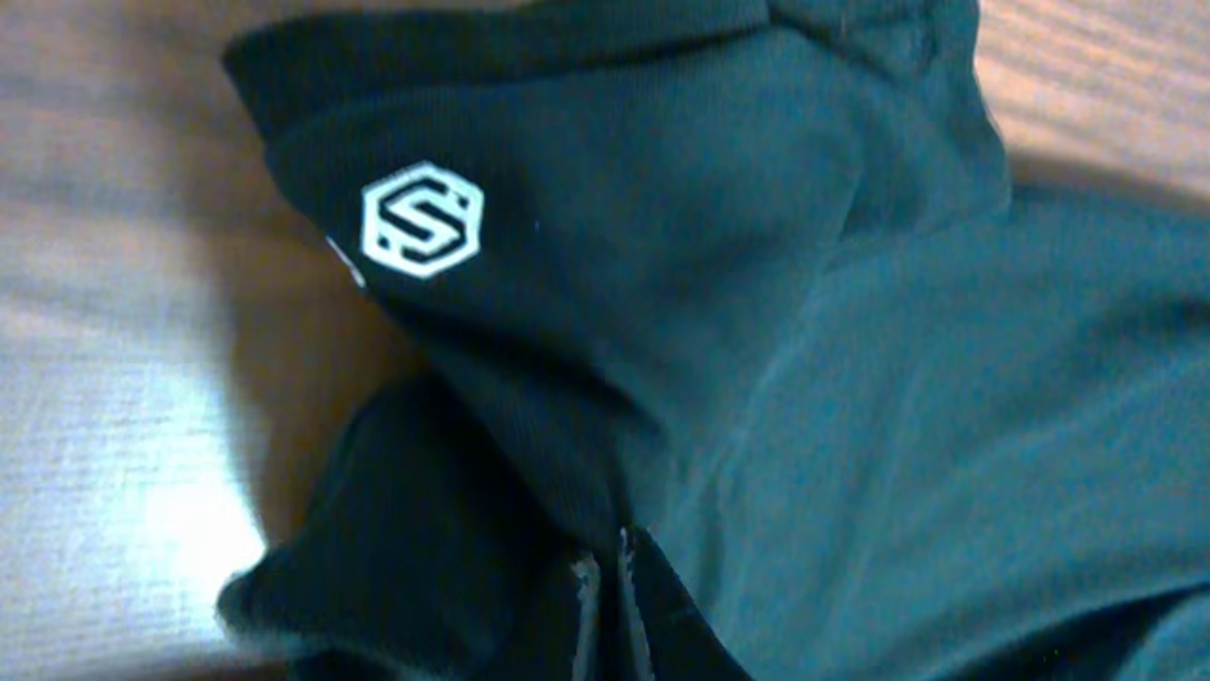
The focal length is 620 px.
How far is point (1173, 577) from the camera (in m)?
0.282
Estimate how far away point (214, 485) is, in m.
0.120
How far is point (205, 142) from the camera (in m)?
0.104
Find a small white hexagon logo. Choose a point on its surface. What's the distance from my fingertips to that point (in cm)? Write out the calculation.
Where the fingertips would meet: at (602, 559), depth: about 9.5 cm
Small white hexagon logo: at (420, 220), depth: about 11.6 cm
Forward = object depth - fingertip depth = 11.6 - 9.5 = 2.1 cm
Right of the fingertips: about -3.5 cm
Down from the fingertips: about -5.7 cm
Total distance = sqrt(forward^2 + right^2 + down^2) = sqrt(2.1^2 + (-3.5)^2 + (-5.7)^2) = 7.0 cm
